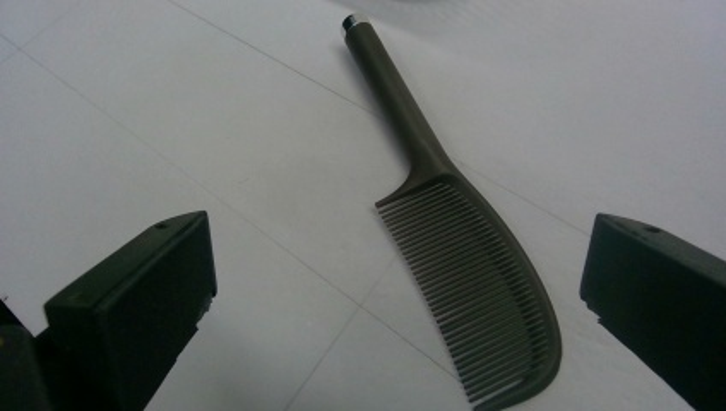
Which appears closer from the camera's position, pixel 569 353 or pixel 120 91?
pixel 569 353

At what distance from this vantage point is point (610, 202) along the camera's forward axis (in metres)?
0.188

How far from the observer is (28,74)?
9.97 inches

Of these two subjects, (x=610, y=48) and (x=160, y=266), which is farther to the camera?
(x=610, y=48)

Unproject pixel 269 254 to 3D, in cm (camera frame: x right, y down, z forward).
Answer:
(-4.8, 2.6, 19.3)

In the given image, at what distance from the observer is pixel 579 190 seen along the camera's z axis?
0.629 feet

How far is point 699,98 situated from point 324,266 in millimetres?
226

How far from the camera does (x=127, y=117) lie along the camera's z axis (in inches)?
9.19

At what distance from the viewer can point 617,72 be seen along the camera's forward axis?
0.216 meters

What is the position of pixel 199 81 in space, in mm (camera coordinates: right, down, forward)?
(-105, -80, 240)

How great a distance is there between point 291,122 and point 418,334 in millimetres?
138

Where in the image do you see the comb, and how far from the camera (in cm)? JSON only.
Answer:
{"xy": [466, 257], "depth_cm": 18.1}

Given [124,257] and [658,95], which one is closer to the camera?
[124,257]

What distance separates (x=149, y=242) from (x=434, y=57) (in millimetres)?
205

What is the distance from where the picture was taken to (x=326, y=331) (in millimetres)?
177

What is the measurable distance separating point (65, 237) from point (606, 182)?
295 millimetres

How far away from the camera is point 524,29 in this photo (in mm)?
234

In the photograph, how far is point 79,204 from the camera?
213 millimetres
